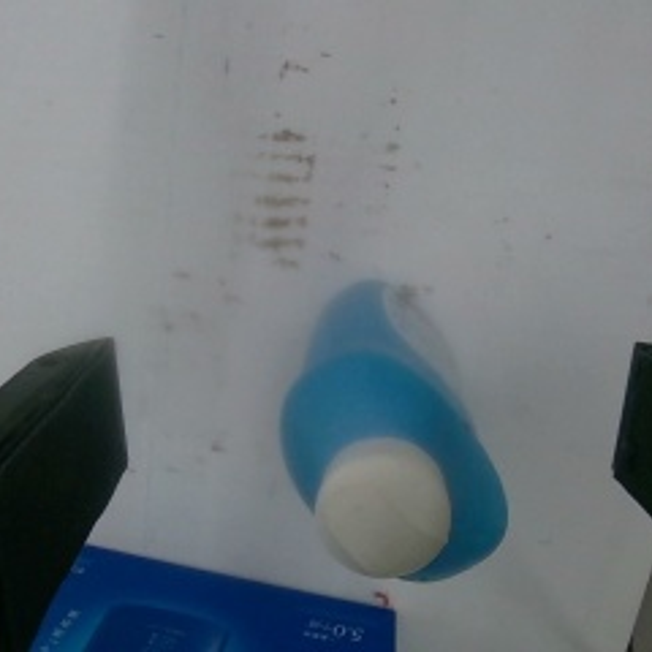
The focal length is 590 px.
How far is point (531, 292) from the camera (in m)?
0.309
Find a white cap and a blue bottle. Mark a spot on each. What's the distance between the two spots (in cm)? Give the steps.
White cap: pixel (384, 498), depth ≈ 13.5 cm
Blue bottle: pixel (387, 460), depth ≈ 14.1 cm
Difference across the image ≈ 0.8 cm
Depth difference = 14.1 - 13.5 = 0.6 cm
Total distance = √(difference across the image² + depth difference²) = √(0.8² + 0.6²) = 1.0 cm
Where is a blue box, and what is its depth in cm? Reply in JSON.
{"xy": [134, 604], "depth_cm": 32.7}
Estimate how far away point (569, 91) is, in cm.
28.8
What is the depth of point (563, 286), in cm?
30.6
